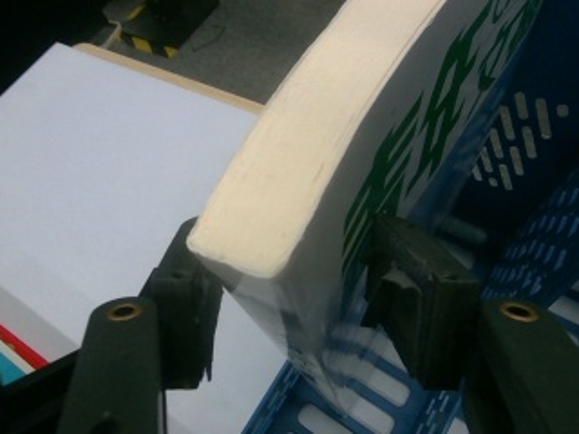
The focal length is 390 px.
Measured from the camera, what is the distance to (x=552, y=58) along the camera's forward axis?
8.11 inches

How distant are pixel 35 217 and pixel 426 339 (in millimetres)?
429

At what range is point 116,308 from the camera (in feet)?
0.22

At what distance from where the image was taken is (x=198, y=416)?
290 millimetres

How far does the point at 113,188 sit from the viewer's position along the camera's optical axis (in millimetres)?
396

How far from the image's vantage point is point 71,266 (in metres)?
0.36

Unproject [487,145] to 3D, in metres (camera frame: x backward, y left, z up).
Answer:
(-0.272, -0.131, 0.048)

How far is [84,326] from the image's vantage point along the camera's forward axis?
1.082 feet

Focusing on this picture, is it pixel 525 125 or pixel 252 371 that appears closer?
pixel 525 125

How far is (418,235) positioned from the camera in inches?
3.48

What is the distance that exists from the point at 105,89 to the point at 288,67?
0.97 meters

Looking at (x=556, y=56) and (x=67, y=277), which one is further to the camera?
(x=67, y=277)

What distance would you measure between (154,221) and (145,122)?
13.3cm

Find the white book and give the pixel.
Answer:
(348, 154)

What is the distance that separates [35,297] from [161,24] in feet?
4.71

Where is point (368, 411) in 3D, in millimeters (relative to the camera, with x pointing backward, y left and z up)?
(-282, -55, -138)

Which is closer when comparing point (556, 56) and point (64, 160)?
point (556, 56)

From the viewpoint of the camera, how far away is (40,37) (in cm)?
121.8
